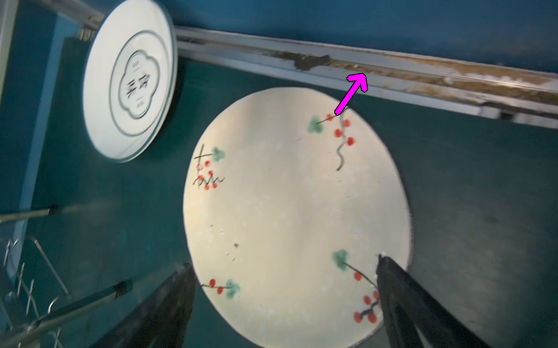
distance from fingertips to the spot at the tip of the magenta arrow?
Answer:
5.8 inches.
